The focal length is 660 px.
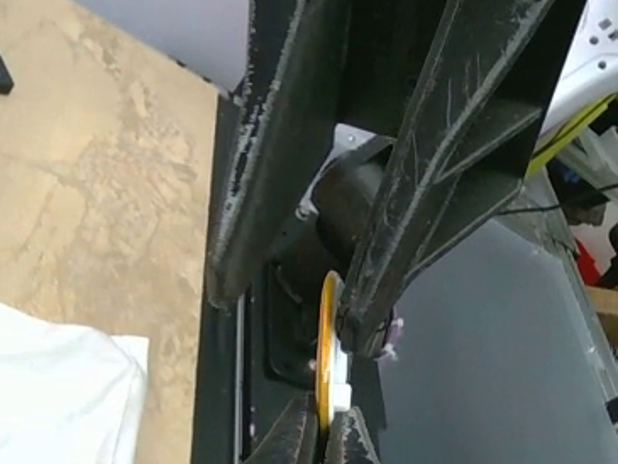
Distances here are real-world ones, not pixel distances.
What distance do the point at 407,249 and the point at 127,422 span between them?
29.8 centimetres

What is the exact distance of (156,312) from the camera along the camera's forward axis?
459mm

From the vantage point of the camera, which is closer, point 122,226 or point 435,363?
point 122,226

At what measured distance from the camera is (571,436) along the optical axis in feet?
2.248

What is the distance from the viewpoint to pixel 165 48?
71.9 cm

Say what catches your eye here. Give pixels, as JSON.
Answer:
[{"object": "brooch", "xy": [324, 337]}]

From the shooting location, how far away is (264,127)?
0.446 ft

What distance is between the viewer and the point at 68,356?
0.384m

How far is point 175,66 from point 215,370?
13.38 inches

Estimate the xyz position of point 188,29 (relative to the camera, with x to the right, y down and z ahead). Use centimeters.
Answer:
(-12.1, -20.4, 70.9)

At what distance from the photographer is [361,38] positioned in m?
0.170

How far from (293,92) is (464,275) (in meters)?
0.653

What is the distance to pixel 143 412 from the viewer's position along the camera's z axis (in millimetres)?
401

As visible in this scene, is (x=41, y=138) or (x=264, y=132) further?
(x=41, y=138)

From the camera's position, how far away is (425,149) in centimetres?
13.1

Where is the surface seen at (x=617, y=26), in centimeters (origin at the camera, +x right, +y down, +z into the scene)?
(21.4, -14.3, 45.8)

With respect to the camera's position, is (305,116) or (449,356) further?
(449,356)

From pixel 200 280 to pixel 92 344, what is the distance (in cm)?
12.4
